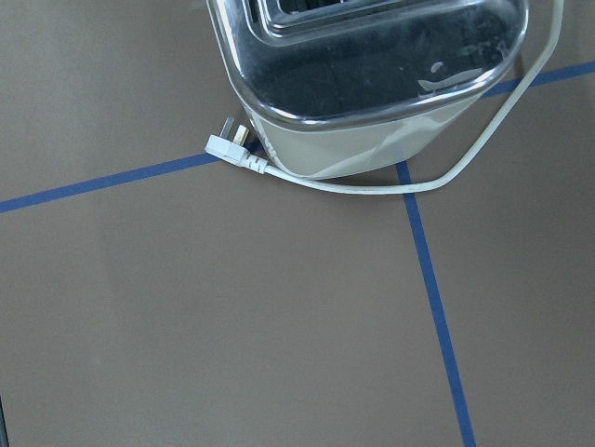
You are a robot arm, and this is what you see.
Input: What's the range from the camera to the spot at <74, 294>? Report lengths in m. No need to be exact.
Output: 0.39 metres from the camera.
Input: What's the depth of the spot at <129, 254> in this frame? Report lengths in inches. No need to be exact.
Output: The depth is 15 inches.
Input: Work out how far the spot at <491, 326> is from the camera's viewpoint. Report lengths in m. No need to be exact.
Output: Maybe 0.37 metres.
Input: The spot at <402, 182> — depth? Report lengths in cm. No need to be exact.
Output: Estimated at 38 centimetres.
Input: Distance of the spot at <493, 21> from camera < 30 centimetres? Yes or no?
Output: Yes
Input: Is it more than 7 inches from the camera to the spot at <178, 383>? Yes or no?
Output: Yes
